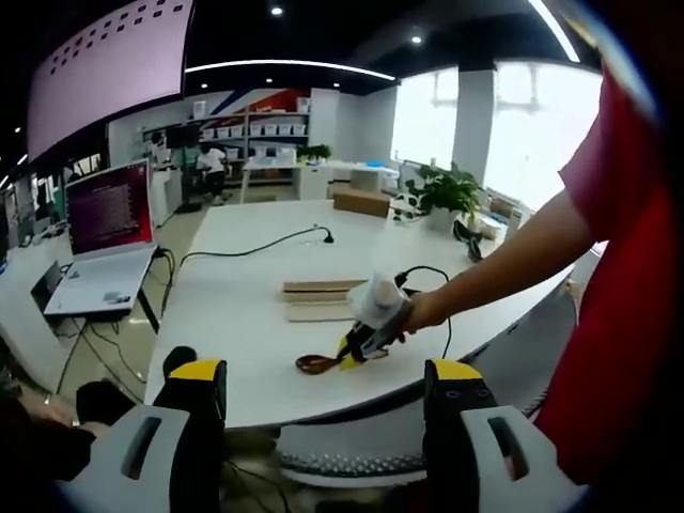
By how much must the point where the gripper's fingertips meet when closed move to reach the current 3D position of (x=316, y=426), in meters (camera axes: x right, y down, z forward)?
(-0.024, 0.196, 0.142)

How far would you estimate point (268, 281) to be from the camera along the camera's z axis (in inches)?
23.73

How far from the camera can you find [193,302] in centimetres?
48.7

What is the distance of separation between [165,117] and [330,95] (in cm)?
459.6

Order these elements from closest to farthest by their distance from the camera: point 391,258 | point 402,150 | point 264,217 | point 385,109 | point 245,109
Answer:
point 391,258 → point 264,217 → point 402,150 → point 385,109 → point 245,109

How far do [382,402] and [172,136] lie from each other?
4.680m

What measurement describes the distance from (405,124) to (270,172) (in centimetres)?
317.3

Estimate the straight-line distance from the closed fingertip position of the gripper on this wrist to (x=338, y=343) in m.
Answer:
0.335

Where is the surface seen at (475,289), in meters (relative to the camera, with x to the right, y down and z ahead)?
(0.198, 0.042, 0.273)

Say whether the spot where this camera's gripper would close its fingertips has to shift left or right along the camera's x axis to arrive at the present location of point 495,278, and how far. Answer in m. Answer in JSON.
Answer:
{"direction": "right", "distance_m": 0.222}

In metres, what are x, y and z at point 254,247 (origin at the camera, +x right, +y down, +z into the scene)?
(-0.281, -0.042, 0.766)

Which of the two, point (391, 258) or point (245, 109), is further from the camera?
point (245, 109)

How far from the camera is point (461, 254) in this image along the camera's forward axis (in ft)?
2.821

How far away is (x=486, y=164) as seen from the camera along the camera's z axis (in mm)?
2205

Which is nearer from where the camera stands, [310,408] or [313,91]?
[310,408]

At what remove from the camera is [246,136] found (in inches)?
189.03

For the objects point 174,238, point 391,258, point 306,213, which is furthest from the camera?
point 174,238

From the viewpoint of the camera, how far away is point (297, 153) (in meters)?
3.524

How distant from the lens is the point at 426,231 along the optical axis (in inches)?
41.44

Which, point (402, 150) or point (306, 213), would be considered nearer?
point (306, 213)

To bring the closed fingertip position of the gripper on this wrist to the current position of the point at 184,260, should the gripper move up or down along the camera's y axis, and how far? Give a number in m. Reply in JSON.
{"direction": "up", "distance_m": 0.047}

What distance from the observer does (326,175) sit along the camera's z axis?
10.410 ft

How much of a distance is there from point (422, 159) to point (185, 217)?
423.6 cm

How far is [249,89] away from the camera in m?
4.481

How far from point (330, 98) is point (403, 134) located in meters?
2.561

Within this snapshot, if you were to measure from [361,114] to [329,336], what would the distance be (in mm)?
6482

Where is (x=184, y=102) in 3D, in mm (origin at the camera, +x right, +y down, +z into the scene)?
(-4055, -4242, 3957)
